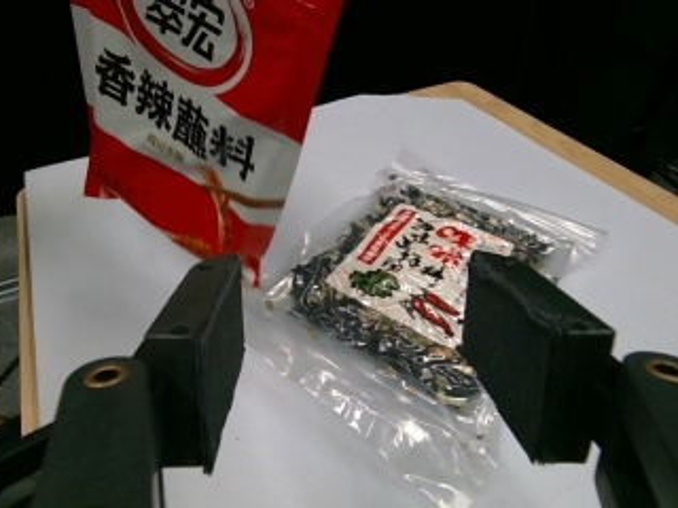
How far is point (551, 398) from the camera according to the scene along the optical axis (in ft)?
0.239

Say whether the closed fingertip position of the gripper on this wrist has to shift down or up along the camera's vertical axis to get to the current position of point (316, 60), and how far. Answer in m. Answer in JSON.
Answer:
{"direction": "up", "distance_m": 0.090}

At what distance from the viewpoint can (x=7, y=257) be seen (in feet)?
4.296

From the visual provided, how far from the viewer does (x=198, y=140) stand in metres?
0.243

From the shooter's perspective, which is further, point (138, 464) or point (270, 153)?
point (270, 153)

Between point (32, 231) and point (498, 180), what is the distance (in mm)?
430

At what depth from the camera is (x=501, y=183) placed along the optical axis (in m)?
0.453

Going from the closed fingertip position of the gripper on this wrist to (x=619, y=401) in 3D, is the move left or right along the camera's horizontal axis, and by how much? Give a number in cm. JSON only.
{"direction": "right", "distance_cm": 3.6}

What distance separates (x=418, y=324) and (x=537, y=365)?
233mm

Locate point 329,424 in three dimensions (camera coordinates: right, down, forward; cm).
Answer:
(-0.6, 9.9, 26.7)

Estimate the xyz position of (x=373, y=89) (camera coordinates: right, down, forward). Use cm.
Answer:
(9.9, -47.5, 133.8)

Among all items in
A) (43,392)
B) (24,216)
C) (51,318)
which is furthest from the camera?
(24,216)

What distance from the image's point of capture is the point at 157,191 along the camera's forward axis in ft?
0.889

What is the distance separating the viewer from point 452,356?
0.290 meters

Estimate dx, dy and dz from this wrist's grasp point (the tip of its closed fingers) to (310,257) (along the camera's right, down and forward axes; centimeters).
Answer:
(-2.5, -0.4, 23.6)

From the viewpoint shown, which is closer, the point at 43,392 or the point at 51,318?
the point at 43,392

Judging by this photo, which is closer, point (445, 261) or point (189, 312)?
point (189, 312)

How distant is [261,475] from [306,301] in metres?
0.114

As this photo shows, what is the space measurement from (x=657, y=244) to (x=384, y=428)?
0.949ft

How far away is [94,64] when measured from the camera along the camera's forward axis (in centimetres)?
24.9

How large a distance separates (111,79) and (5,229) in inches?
58.10

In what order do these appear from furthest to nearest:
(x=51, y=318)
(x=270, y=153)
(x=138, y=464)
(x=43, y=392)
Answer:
(x=51, y=318)
(x=43, y=392)
(x=270, y=153)
(x=138, y=464)

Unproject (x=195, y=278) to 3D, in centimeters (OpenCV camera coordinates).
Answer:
(-2.8, 0.5, 8.9)

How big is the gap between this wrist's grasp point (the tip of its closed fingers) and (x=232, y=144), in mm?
149

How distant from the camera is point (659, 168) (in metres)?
1.710

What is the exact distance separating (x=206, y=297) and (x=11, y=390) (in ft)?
3.977

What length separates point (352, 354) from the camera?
11.52 inches
